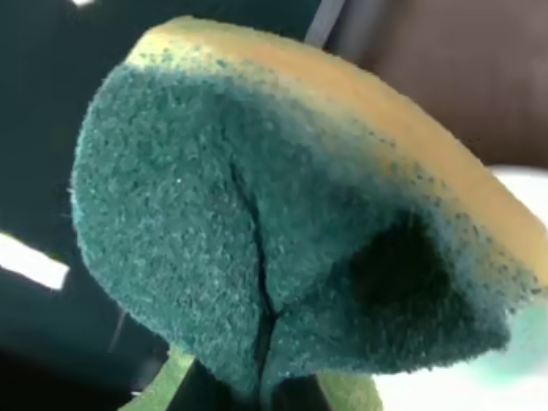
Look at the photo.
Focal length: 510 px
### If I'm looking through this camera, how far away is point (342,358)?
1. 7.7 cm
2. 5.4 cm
1

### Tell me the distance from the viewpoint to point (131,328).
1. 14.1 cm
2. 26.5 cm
2

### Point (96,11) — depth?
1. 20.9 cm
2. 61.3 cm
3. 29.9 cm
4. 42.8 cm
1

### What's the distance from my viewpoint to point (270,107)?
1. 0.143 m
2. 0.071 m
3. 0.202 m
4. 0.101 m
2

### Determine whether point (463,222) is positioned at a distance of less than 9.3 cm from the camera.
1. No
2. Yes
2

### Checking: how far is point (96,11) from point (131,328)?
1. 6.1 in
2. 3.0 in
1

